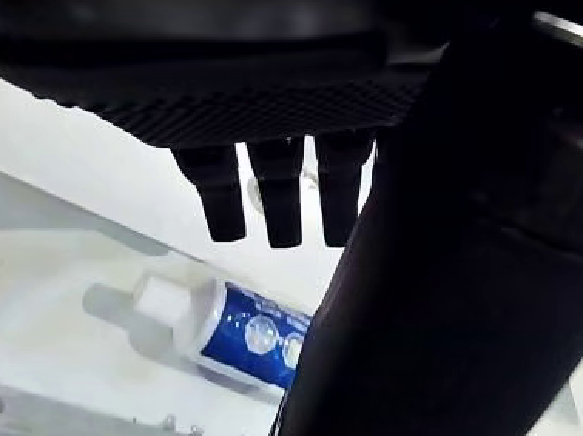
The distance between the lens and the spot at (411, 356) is 54 millimetres.
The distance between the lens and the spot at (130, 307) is 209 millimetres.
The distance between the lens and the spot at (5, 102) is 235 millimetres.
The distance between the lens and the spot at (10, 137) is 227 millimetres.
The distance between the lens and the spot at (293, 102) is 72 millimetres.
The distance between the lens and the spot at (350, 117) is 77 millimetres.
